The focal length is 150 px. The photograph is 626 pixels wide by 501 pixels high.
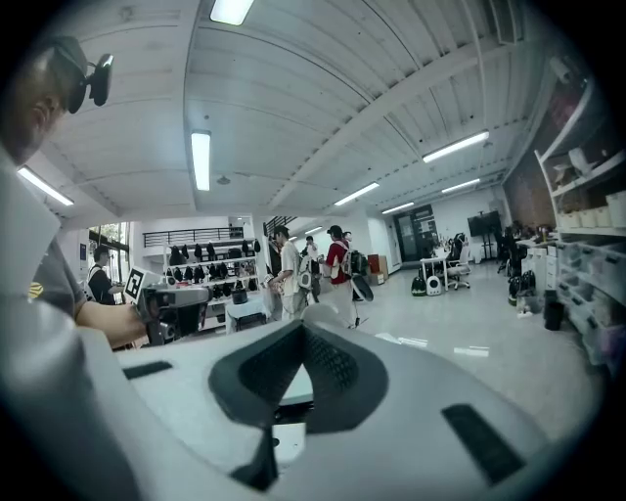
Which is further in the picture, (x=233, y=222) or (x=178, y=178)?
(x=233, y=222)

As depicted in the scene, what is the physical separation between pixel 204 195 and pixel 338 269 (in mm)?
3184

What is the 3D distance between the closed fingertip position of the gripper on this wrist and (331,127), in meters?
2.389

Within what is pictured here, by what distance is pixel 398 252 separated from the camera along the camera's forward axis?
220.86 inches

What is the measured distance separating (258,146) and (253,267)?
2.533 m

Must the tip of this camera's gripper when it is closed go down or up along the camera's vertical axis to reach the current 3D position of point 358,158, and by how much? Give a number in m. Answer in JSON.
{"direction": "up", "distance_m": 1.783}

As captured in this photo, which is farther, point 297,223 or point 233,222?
point 233,222

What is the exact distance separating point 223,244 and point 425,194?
21.355 ft

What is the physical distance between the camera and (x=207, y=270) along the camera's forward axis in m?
2.695

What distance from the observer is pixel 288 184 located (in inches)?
117.52

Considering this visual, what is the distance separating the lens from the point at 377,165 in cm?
274.0

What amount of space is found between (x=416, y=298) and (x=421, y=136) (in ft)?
10.341

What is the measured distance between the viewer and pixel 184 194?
2.403 m

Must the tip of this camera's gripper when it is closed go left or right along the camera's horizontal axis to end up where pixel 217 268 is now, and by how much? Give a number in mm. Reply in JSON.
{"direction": "left", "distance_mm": 1828}

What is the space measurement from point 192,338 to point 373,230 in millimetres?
5870

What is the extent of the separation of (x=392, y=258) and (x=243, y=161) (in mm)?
5873

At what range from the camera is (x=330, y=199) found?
434.4cm

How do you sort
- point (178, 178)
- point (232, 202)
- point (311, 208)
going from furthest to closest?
point (311, 208) → point (232, 202) → point (178, 178)

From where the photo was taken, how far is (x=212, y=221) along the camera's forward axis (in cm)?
764.5

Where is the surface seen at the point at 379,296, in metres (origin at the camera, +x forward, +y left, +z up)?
(3.468, -1.821, -1.182)

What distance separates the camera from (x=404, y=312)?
2283mm

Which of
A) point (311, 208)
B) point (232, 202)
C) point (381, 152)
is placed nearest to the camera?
point (381, 152)

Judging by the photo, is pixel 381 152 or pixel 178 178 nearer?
pixel 178 178

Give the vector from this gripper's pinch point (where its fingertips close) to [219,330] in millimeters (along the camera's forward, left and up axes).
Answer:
(2483, 1824, -1624)

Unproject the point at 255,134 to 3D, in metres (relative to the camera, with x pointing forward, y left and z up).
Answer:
(1.622, 0.692, 1.541)

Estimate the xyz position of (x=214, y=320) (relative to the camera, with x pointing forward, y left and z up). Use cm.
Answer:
(268.8, 199.0, -151.7)

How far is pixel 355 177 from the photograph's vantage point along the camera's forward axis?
3.183 m
